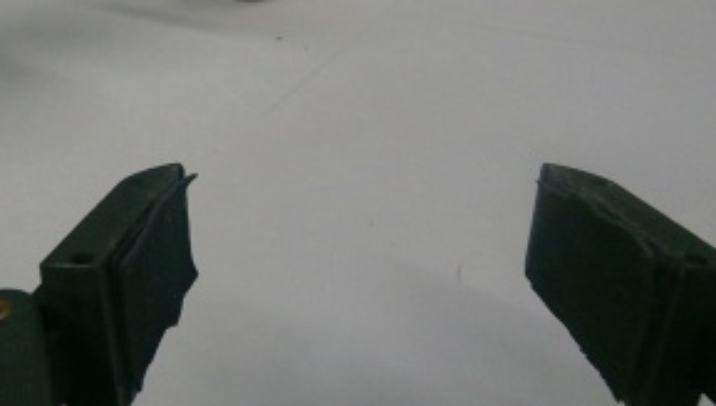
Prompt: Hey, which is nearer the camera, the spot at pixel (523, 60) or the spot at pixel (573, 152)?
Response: spot at pixel (573, 152)

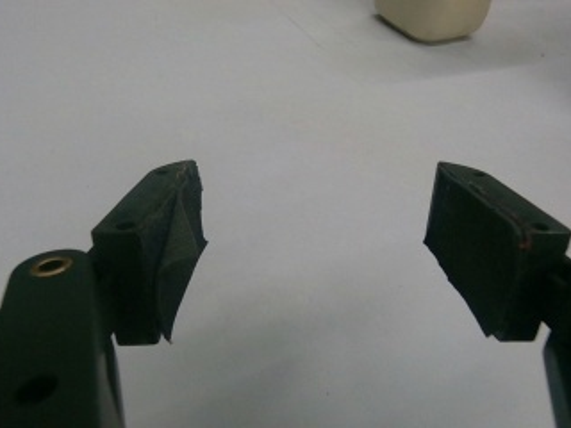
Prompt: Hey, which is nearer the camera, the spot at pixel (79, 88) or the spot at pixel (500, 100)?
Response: spot at pixel (79, 88)

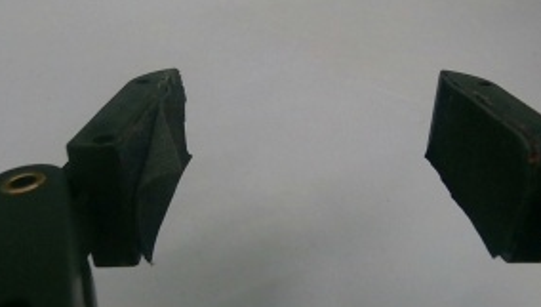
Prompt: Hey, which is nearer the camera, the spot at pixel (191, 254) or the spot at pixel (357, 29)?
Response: spot at pixel (191, 254)

